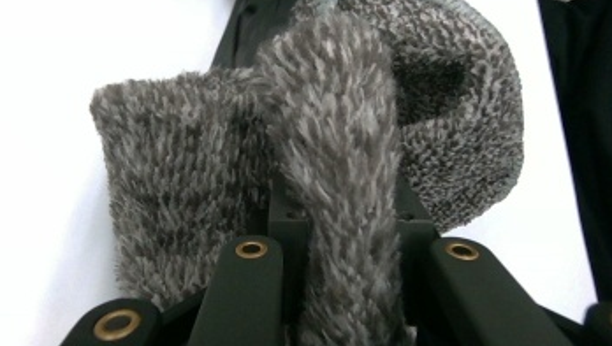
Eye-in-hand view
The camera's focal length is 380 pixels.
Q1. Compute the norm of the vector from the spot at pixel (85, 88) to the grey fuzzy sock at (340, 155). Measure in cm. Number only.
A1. 13.9

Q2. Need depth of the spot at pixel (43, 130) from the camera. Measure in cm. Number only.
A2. 15.4

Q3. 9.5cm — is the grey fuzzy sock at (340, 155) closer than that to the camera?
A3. yes

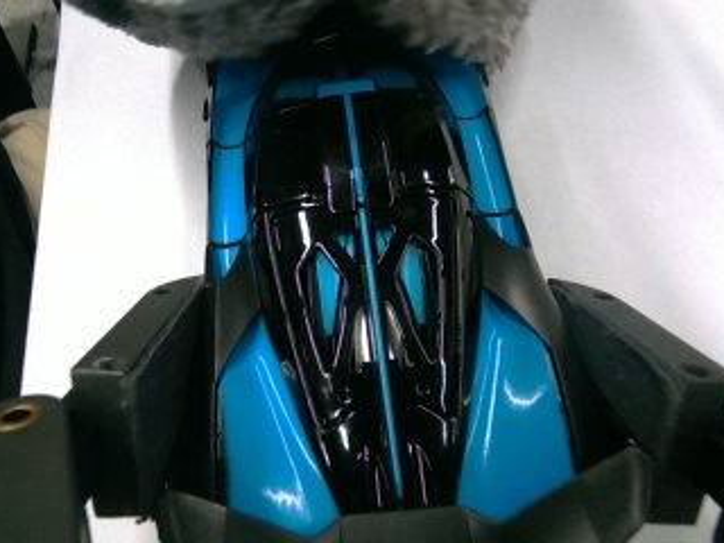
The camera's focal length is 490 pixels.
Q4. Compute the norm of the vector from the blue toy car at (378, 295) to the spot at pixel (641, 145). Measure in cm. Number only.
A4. 10.0

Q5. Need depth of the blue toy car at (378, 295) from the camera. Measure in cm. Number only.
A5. 7.6

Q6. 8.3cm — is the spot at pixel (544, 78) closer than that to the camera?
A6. no

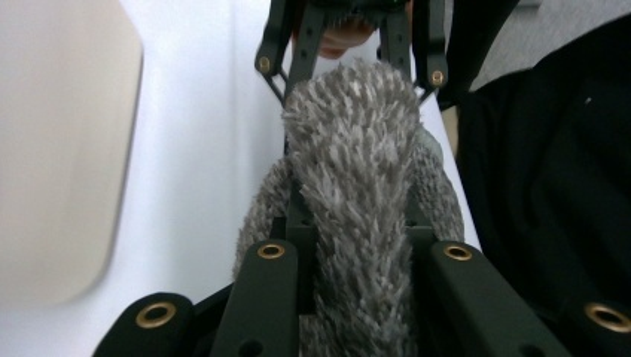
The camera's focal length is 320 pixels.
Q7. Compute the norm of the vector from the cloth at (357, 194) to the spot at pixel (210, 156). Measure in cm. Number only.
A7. 22.0

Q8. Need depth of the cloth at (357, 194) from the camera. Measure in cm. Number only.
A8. 7.8

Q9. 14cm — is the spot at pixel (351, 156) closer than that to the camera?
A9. yes

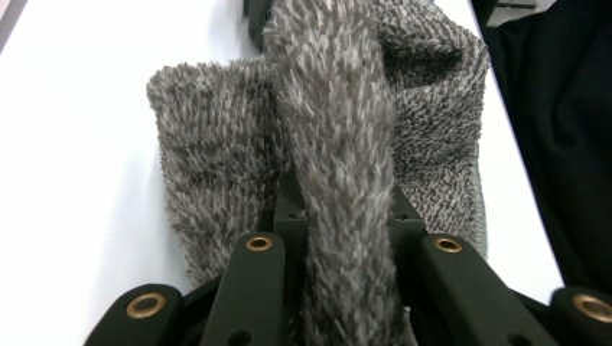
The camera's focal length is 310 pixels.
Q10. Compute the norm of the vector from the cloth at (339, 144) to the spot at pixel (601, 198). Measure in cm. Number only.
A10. 23.5

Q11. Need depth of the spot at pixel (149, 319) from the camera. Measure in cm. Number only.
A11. 5.4

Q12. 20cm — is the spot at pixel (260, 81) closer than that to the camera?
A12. yes

